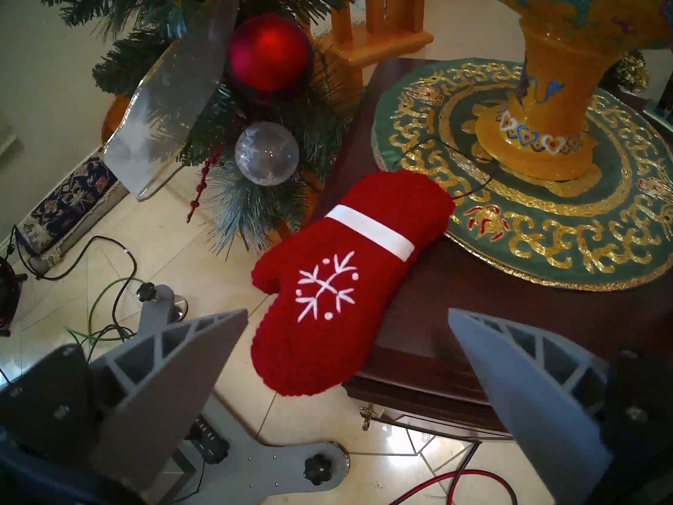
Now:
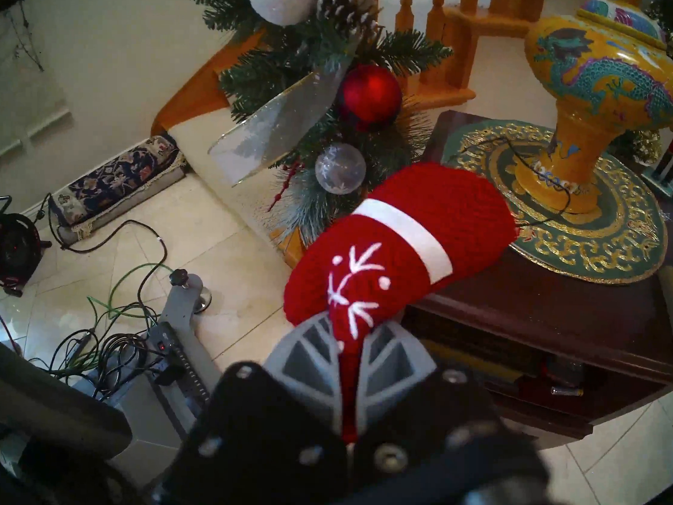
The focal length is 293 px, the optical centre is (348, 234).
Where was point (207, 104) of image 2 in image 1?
hidden
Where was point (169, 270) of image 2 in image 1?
[140, 283]
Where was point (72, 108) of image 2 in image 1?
[19, 134]
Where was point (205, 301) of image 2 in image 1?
[182, 309]
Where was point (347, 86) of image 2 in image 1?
[234, 49]
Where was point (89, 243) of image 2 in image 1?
[60, 269]
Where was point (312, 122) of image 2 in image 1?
[200, 103]
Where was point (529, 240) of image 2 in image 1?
[500, 236]
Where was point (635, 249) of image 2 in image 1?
[653, 224]
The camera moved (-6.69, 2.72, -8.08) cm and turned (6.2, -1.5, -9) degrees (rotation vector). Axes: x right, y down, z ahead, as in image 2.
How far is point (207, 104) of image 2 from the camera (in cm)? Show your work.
Match in image 1: hidden, so can't triangulate
Estimated depth: about 155.0 cm
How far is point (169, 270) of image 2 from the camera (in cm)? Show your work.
Match in image 1: (140, 283)
Lens distortion: too large to triangulate
Estimated depth: about 106.0 cm
